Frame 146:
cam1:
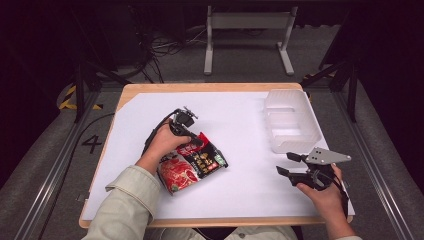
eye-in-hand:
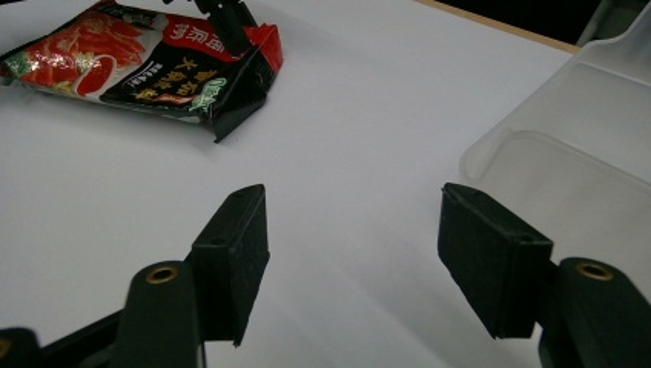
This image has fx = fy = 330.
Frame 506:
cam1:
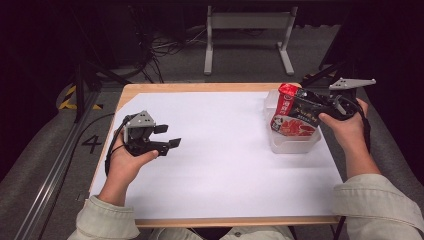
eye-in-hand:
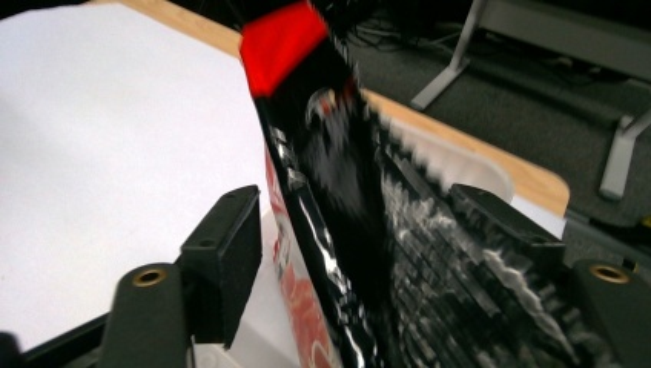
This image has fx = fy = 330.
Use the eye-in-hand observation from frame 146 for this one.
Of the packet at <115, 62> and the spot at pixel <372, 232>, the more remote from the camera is the packet at <115, 62>.
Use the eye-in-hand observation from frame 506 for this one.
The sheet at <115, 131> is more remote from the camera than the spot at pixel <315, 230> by 27.6 cm.
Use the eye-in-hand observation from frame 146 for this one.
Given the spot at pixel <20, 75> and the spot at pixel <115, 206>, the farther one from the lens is the spot at pixel <20, 75>.
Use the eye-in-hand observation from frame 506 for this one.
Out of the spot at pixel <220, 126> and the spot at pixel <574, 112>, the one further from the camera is the spot at pixel <574, 112>.
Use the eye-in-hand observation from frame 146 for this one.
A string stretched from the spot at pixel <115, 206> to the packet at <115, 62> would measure 14.2 cm.
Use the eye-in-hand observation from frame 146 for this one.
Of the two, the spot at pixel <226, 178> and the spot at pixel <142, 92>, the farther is the spot at pixel <142, 92>.
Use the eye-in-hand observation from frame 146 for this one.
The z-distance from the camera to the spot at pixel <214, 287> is 7.0 cm.
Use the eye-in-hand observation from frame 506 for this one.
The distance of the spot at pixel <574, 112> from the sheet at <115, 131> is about 177.7 cm.
